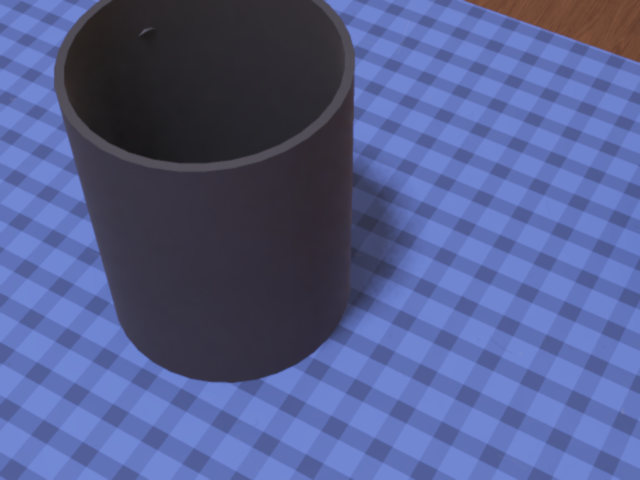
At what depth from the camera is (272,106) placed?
401mm

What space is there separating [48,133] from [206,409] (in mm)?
156

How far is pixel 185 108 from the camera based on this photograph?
403 mm

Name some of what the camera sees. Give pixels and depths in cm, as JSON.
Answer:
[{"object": "mug", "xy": [224, 228], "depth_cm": 32.3}]

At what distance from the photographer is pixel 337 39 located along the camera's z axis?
342 millimetres

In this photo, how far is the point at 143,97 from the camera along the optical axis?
38.7cm

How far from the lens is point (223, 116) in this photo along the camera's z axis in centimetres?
41.0

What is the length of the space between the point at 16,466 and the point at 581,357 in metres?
0.203

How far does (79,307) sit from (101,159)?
11.5 centimetres

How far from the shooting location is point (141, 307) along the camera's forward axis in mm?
369

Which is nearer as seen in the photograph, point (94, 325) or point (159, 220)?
point (159, 220)

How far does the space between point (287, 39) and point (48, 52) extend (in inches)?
6.88

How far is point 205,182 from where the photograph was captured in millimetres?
306

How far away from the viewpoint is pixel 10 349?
401 millimetres

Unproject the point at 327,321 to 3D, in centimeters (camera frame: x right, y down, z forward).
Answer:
(0.3, 2.9, 39.3)

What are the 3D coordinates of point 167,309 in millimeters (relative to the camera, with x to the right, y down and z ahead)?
(-51, 23, 361)

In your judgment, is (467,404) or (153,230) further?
(467,404)

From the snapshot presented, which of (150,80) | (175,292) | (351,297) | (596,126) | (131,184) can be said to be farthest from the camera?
(596,126)
